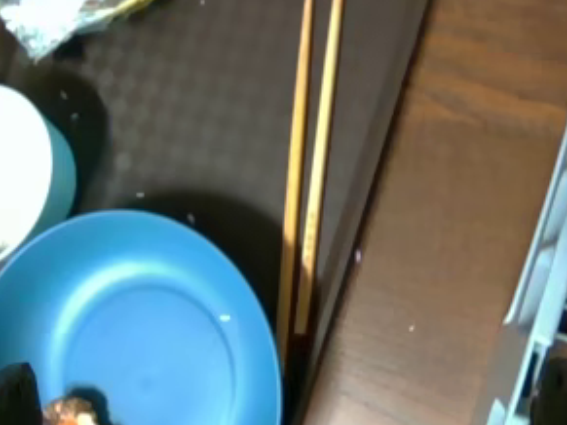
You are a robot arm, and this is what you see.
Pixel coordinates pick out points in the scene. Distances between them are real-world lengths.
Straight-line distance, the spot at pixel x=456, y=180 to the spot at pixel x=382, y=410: 138 millimetres.
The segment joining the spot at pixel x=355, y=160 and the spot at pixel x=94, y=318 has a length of 195 millimetres.
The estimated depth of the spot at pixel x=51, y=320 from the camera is 407 millimetres.
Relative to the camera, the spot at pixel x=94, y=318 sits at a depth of 411 millimetres.
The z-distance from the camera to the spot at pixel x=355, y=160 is 379 millimetres.
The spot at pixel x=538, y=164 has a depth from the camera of 355 millimetres.
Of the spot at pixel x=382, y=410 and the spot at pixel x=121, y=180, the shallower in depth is the spot at pixel x=382, y=410.
